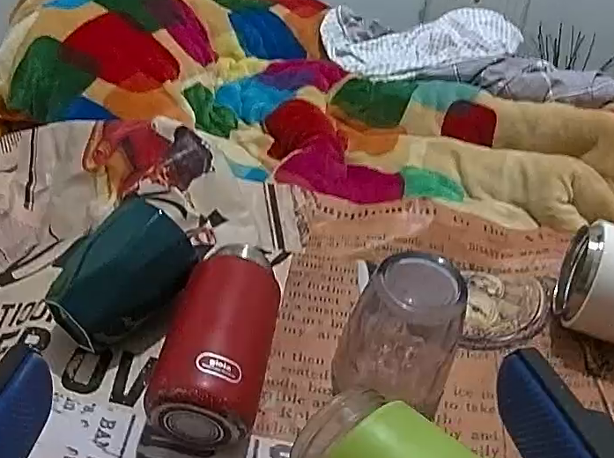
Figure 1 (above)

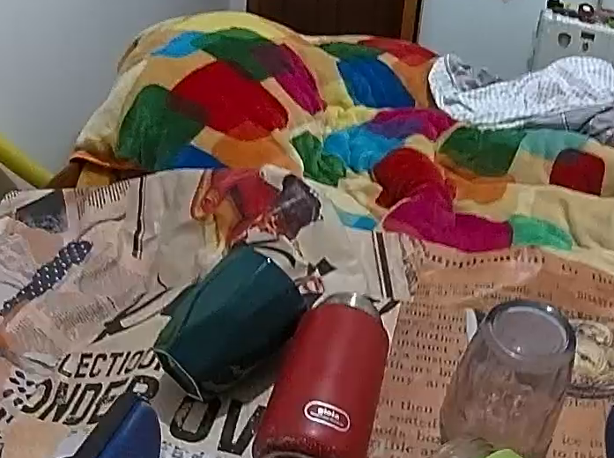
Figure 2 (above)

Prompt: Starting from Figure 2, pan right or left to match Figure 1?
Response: right

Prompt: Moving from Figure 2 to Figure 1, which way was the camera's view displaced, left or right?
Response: right

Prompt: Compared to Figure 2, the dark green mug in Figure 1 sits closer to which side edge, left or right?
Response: left

